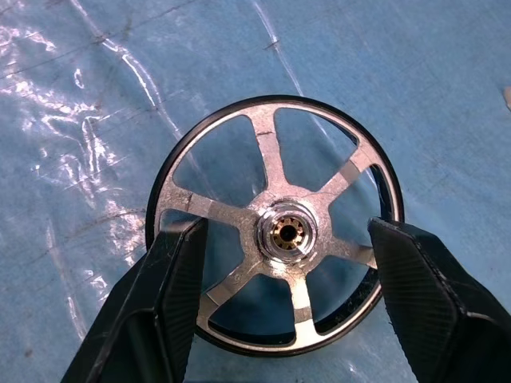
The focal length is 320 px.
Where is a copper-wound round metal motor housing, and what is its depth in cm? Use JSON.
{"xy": [284, 227], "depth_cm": 9.5}
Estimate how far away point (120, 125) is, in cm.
12.4
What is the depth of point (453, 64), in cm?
16.3
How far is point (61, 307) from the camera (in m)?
0.106
